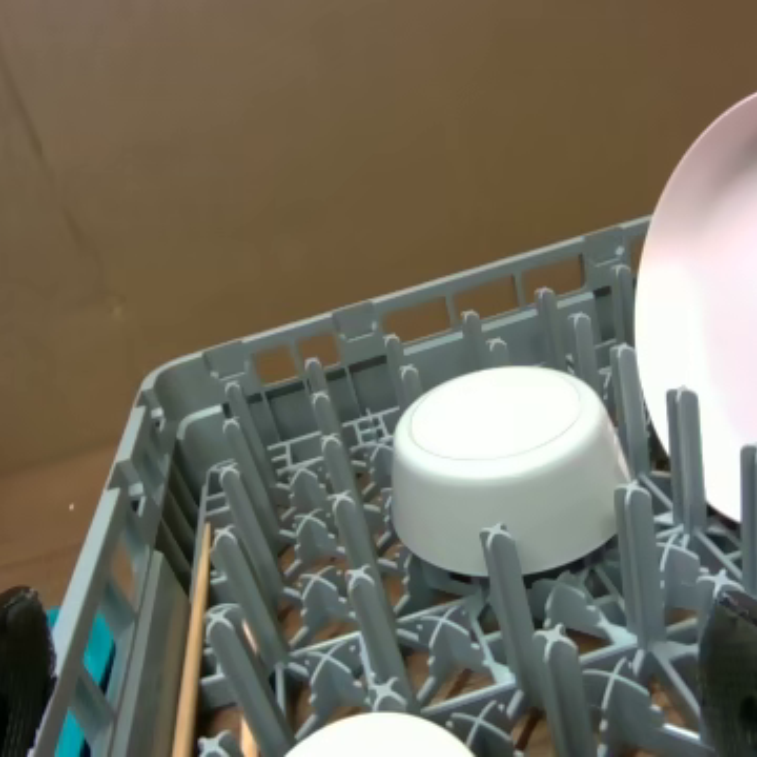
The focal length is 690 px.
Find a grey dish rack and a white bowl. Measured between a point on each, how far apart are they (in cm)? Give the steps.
Grey dish rack: pixel (255, 459), depth ≈ 46.1 cm
White bowl: pixel (507, 448), depth ≈ 28.5 cm
Gap in the image plane ≈ 13.8 cm
Depth gap = 46.1 − 28.5 = 17.6 cm
Straight-line distance = √(gap in the image plane² + depth gap²) = √(13.8² + 17.6²) = 22.4 cm
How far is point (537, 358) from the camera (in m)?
0.485
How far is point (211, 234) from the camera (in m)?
0.564
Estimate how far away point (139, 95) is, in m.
0.516
